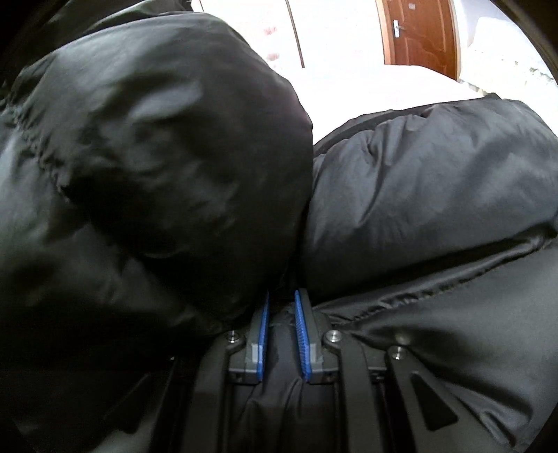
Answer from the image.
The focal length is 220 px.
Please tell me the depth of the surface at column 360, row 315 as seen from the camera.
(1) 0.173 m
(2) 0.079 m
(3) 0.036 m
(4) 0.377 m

(2) 0.079 m

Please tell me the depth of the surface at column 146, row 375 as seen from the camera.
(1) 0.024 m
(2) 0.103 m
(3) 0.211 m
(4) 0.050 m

(4) 0.050 m

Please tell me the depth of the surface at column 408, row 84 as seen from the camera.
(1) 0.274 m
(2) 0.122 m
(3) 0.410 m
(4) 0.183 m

(3) 0.410 m

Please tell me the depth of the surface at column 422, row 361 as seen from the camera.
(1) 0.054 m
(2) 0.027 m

(1) 0.054 m

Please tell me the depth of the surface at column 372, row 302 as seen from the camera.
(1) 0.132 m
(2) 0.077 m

(2) 0.077 m

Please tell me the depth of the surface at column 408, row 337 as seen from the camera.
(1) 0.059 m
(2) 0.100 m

(1) 0.059 m

